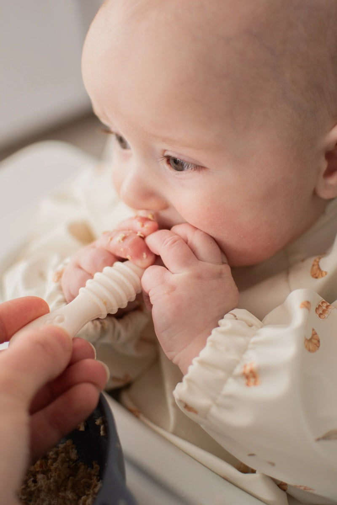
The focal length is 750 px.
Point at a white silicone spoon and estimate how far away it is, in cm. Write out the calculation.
Location: (96, 298)
Opposite edges: (15, 333), (143, 270)
Span in pixels = √((143 − 15)² + (333 − 270)²) = 143 px
Actual span ≈ 7.5 cm
Depth = focal length × actual span ÷ span in pixels = 750 × 7.5 ÷ 143 = 39.3 cm
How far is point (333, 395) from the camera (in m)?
0.387
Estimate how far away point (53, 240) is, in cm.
55.3
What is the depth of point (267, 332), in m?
0.390
